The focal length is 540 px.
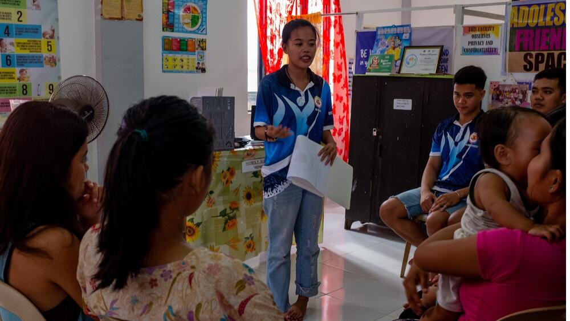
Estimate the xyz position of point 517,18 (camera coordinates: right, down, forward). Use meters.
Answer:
(1.62, -0.99, 3.78)

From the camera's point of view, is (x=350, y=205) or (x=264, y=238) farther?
(x=350, y=205)

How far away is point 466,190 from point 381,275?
102cm

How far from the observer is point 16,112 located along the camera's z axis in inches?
53.1

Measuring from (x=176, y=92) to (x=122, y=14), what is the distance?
29.3 inches

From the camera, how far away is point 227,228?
3.58 metres

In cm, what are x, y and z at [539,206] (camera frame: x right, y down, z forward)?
(67, 12, 143)

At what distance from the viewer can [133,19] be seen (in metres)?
3.86

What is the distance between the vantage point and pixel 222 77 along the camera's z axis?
464 cm

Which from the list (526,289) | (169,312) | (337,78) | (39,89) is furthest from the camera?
(337,78)

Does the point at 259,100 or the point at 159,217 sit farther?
the point at 259,100

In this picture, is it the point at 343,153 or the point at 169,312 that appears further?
the point at 343,153

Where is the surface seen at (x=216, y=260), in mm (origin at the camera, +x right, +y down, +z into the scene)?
(-129, 188, 1021)

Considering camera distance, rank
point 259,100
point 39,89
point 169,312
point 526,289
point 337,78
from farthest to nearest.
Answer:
point 337,78 → point 39,89 → point 259,100 → point 526,289 → point 169,312

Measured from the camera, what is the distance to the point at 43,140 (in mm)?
1332

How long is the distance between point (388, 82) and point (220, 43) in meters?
1.45

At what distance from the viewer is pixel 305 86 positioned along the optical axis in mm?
2908

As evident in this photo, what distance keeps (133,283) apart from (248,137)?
3.29 meters

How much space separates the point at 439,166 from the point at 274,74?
1220 millimetres

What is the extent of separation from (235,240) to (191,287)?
2.67 m

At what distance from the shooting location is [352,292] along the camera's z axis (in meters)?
3.50

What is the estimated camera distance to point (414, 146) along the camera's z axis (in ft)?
14.6

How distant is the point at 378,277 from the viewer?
12.4 ft
